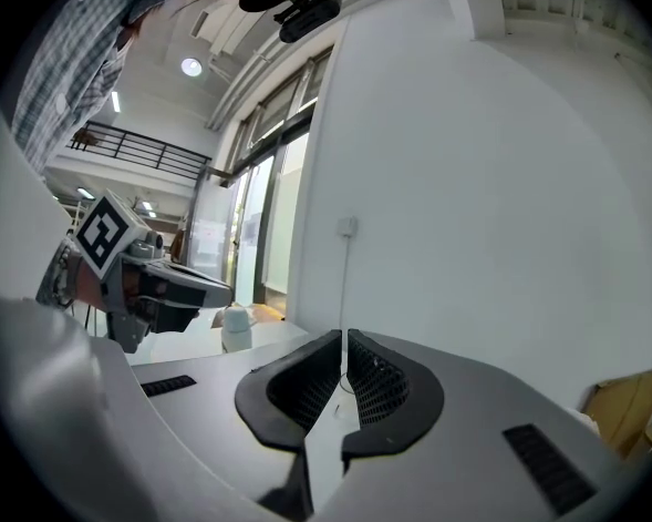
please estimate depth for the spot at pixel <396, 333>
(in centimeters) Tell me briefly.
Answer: The z-distance from the camera to the spot at pixel <396, 333> is 55.2cm.
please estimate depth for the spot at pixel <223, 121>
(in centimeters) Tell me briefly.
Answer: The z-distance from the camera to the spot at pixel <223, 121> is 367.4cm.
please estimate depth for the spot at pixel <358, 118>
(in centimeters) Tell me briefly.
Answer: The z-distance from the camera to the spot at pixel <358, 118> is 71.0cm.
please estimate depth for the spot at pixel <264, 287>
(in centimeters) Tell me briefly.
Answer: The z-distance from the camera to the spot at pixel <264, 287> is 178.8cm.
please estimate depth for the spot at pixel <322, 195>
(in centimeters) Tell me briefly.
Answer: The z-distance from the camera to the spot at pixel <322, 195> is 83.9cm.
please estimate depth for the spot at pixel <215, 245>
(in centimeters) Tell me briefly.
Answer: The z-distance from the camera to the spot at pixel <215, 245> is 272.5cm.
